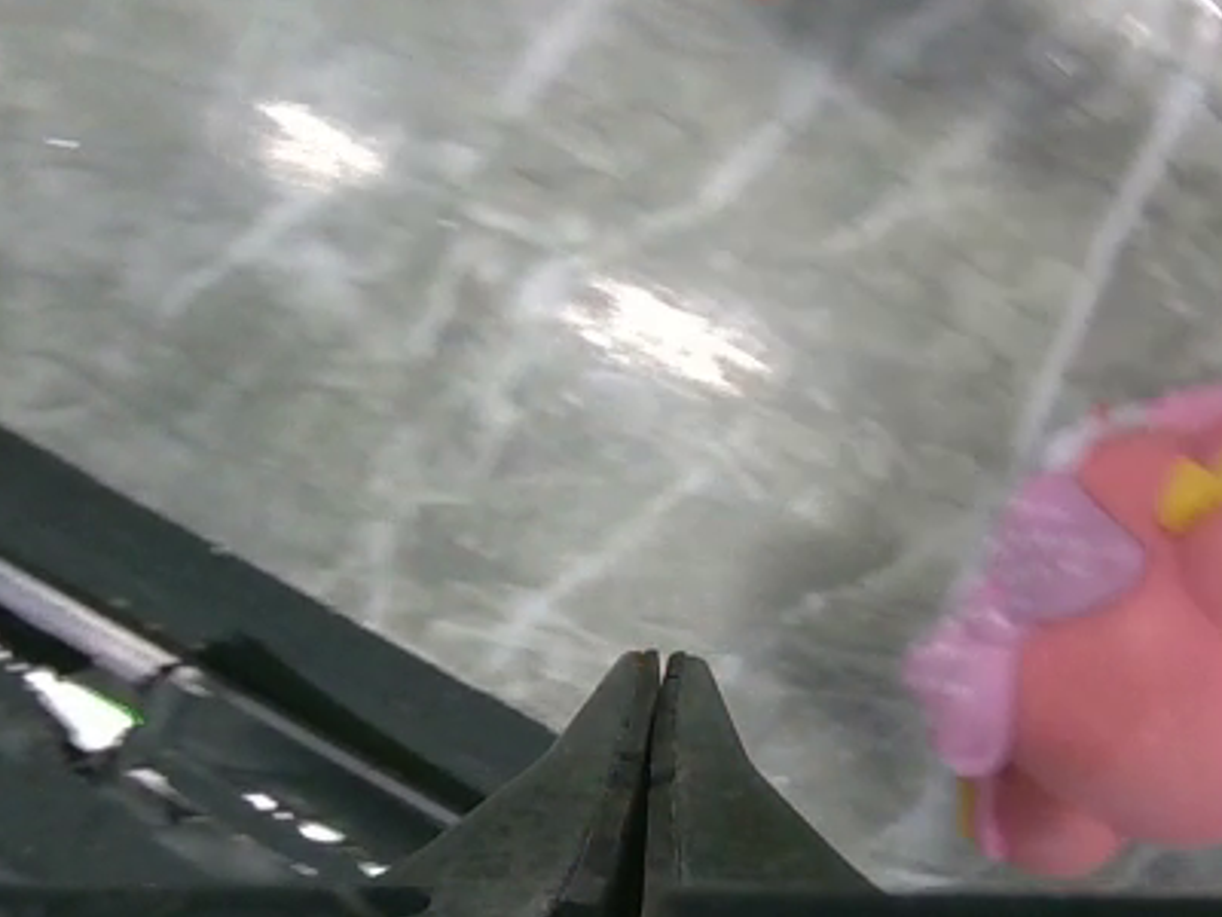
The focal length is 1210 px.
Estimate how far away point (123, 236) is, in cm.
18.2
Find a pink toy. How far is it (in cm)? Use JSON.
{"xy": [1159, 664], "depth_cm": 10.6}
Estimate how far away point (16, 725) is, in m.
0.214
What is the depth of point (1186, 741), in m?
0.107
